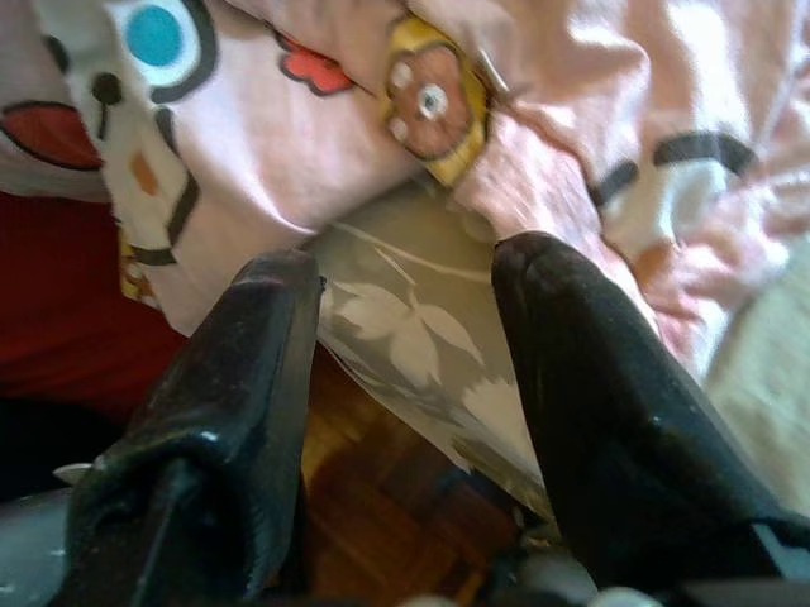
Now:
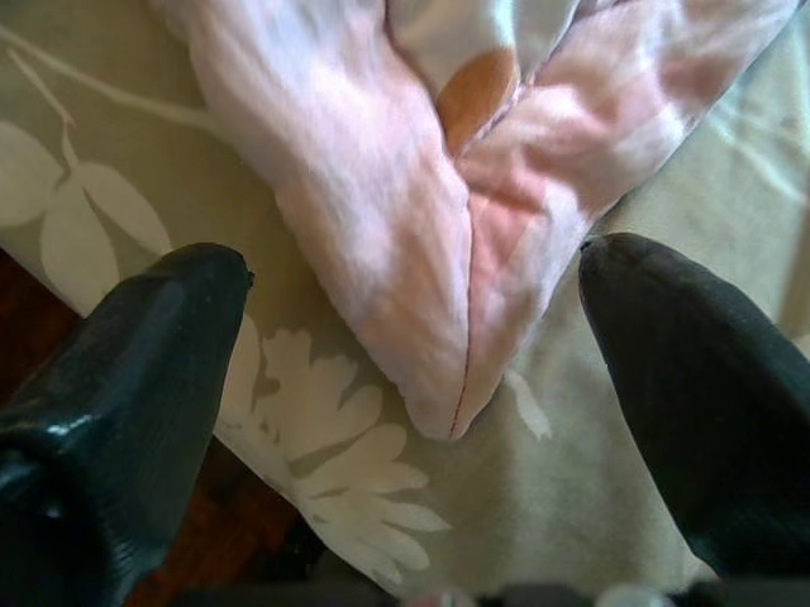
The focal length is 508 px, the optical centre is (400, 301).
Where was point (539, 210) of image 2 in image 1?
[696, 319]
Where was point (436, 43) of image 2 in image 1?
[629, 241]
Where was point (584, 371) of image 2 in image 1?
[736, 406]
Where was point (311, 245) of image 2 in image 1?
hidden
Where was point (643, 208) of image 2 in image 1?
[765, 302]
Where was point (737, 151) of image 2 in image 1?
out of view
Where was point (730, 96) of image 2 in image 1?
out of view
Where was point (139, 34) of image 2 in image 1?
[454, 238]
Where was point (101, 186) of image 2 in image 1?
[431, 316]
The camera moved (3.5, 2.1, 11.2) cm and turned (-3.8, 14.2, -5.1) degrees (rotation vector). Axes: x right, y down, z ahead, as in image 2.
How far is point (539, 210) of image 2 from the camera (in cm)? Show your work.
Same point in image 1: (696, 319)
Lens distortion: small
Without the rotation = (696, 319) rotated by (3.8, -14.2, 5.1) degrees = (545, 303)
Shift in y = 303 − 210 = 93 px
Pixels from centre = 303 − 301 = 2 px
Depth = (focal length × move down − pixels from centre × move ahead) / shift = (508 × 2.1 − 2 × 11.2) / 93 = (1066.8 − 22.4) / 93 = 1044.4 / 93 = 11.2 cm
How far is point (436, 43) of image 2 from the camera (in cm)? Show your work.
Same point in image 1: (629, 241)
Lens distortion: small
Without the rotation = (629, 241) rotated by (3.8, -14.2, 5.1) degrees = (497, 226)
Shift in y = 226 − 43 = 183 px
Pixels from centre = 226 − 301 = -75 px
Depth = (focal length × move down − pixels from centre × move ahead) / shift = (508 × 2.1 − (-75) × 11.2) / 183 = (1066.8 − (-840)) / 183 = 1906.8 / 183 = 10.4 cm
